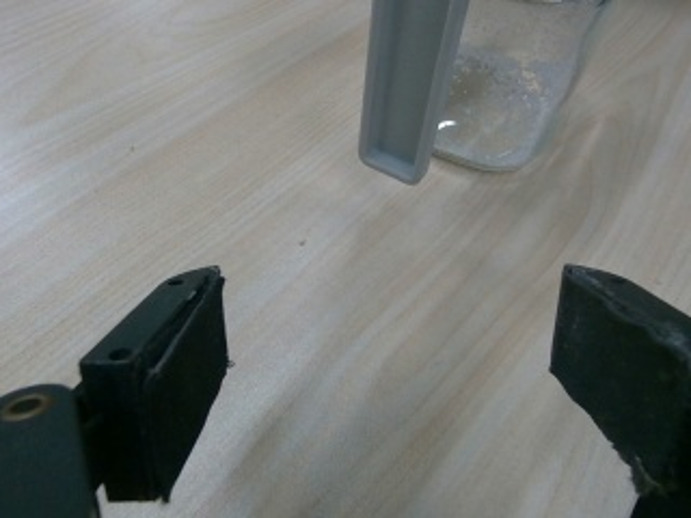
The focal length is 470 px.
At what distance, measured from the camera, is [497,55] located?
0.215m

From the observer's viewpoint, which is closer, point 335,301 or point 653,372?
point 653,372

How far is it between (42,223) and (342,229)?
0.339ft

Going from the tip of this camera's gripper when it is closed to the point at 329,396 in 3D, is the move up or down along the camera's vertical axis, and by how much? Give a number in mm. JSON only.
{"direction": "down", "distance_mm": 30}

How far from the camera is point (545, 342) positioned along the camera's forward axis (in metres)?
0.140

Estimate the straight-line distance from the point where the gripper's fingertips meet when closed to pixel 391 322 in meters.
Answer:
0.032

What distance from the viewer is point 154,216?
164 mm

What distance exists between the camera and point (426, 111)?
127 mm

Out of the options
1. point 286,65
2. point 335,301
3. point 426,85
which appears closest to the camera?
point 426,85

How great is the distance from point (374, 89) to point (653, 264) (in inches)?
4.39

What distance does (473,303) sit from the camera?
0.147m

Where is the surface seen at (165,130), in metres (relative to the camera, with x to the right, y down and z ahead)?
(-0.073, -0.052, 0.190)

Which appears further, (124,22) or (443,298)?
(124,22)

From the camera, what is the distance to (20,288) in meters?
0.147

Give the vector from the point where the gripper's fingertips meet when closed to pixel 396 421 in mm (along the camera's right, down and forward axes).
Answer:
(2, 36, 13)

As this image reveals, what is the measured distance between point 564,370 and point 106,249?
0.141 meters

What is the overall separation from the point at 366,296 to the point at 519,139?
0.312ft

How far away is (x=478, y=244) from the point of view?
16.0 centimetres

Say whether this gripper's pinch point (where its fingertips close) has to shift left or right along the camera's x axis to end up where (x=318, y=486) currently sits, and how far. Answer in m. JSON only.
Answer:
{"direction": "left", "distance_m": 0.018}

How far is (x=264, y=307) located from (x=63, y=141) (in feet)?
0.370

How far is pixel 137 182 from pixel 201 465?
0.346ft

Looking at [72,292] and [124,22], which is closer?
[72,292]

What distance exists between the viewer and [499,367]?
5.31 inches

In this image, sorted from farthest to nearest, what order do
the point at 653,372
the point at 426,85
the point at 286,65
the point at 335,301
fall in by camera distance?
the point at 286,65 → the point at 335,301 → the point at 426,85 → the point at 653,372

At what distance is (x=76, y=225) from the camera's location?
16.2cm

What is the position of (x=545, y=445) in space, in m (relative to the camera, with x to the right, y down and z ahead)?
(0.053, 0.050, 0.123)

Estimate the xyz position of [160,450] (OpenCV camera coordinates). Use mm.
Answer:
(-27, 28, 69)
